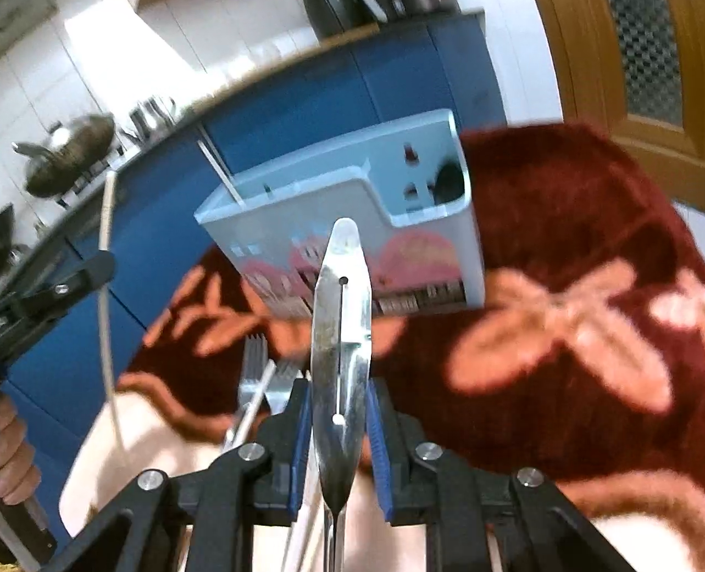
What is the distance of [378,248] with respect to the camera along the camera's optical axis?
0.203 meters

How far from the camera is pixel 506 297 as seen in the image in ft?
0.758

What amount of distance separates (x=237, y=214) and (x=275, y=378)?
0.118 metres

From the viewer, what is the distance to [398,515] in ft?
0.213

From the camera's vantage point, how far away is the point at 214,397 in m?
0.245

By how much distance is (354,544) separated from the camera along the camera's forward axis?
0.429 feet

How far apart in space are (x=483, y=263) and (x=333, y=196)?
0.473 ft

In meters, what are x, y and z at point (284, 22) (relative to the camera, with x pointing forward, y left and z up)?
(1.059, 0.263, 1.100)

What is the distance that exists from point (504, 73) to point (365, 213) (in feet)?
4.903

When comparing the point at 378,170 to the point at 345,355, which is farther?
the point at 378,170

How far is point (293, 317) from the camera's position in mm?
284

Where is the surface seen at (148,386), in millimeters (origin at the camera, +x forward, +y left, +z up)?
(291, 211, -102)

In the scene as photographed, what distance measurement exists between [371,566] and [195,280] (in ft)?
1.297

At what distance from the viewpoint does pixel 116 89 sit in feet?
2.611

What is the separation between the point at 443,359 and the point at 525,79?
1.484 m

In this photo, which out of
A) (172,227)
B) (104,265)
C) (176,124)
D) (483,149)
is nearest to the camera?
(104,265)

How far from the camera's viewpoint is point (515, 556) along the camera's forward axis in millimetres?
47

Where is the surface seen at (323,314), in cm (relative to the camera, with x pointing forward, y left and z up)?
(12.9, 1.1, -1.1)

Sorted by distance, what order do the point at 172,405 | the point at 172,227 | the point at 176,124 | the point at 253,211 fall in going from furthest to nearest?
the point at 172,227, the point at 176,124, the point at 172,405, the point at 253,211

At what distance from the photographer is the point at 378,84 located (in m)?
0.870

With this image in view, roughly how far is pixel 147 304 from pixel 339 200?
681 mm

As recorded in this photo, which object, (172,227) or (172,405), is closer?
(172,405)

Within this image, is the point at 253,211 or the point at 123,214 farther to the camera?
the point at 123,214
